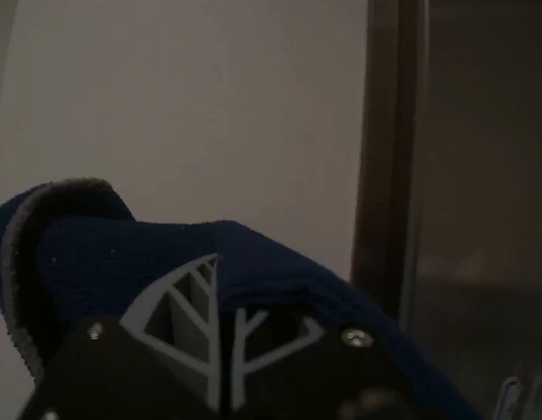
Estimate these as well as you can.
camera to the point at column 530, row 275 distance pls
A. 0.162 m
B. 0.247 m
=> B.
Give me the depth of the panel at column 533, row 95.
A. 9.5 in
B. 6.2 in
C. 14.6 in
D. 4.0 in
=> A.
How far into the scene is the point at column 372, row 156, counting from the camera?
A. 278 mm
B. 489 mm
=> A.
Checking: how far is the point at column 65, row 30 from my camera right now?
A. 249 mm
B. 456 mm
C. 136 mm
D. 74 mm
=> A.
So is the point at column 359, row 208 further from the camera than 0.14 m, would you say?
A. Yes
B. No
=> A.
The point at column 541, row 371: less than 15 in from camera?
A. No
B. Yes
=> B.
